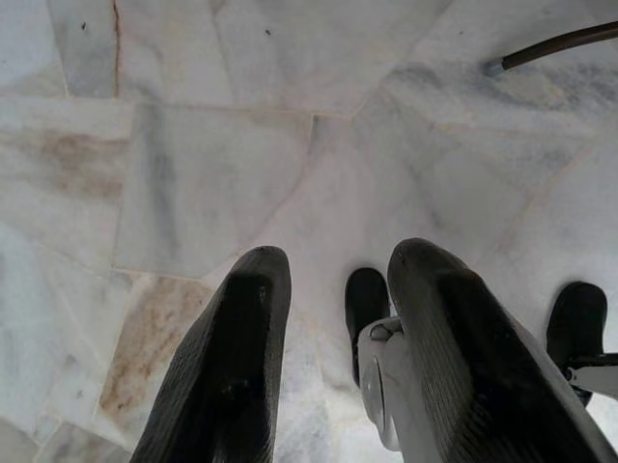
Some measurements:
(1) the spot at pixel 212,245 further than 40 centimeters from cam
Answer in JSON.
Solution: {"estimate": true}
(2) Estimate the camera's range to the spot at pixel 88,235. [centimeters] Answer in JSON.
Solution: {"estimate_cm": 75.3}
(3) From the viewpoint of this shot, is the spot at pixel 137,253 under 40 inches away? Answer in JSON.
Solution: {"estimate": true}
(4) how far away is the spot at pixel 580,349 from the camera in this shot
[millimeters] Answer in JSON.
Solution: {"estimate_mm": 595}
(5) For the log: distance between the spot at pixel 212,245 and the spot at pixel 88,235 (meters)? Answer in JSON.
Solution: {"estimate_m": 0.254}
